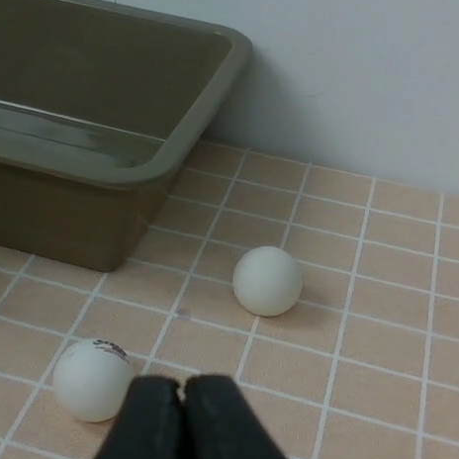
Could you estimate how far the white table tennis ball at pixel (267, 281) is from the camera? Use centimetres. 50.5 cm.
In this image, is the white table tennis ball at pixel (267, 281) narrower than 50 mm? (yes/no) Yes.
